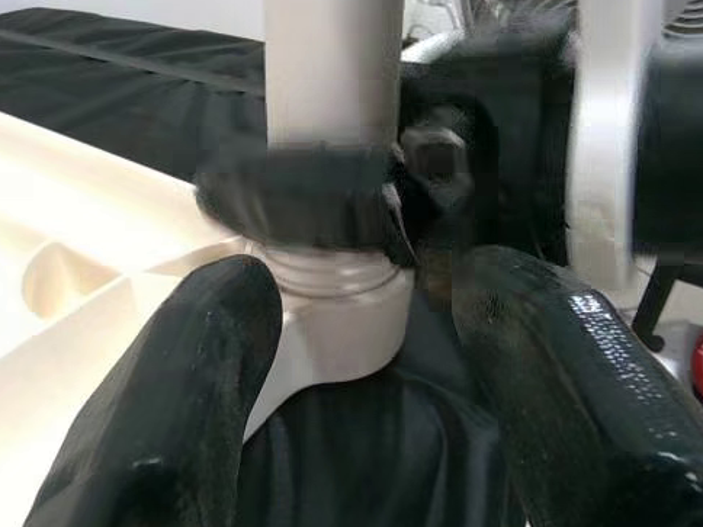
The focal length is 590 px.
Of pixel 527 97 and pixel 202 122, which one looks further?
pixel 202 122

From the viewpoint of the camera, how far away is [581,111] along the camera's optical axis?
107 mm

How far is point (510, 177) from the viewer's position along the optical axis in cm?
12.0

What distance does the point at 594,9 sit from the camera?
0.101m

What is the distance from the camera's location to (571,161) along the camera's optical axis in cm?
11.0

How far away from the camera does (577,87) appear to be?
0.356 feet

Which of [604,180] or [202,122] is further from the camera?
[202,122]

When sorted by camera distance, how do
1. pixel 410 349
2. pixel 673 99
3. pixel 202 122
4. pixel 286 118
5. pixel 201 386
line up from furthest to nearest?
pixel 202 122 → pixel 410 349 → pixel 286 118 → pixel 673 99 → pixel 201 386

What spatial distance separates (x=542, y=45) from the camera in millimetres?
114

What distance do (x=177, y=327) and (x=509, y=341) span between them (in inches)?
1.66

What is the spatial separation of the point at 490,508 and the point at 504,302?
0.110 metres

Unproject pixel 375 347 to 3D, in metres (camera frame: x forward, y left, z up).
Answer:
(0.194, -0.007, -0.027)

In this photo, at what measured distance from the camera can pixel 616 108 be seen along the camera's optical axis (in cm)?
10.5

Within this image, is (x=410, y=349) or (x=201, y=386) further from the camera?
(x=410, y=349)

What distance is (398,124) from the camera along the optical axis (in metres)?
0.157

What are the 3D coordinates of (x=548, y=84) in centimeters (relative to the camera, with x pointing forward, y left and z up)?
(11.2, -3.7, 3.4)

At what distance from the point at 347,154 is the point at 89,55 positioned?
49.1cm

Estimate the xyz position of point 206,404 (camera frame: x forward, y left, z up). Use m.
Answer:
(0.062, 0.015, -0.015)

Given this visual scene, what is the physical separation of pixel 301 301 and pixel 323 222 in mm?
48

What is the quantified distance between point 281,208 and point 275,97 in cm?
3.8

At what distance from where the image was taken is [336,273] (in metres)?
0.167

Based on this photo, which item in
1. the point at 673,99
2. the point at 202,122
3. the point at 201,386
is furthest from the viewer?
the point at 202,122

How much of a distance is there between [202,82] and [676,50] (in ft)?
1.366
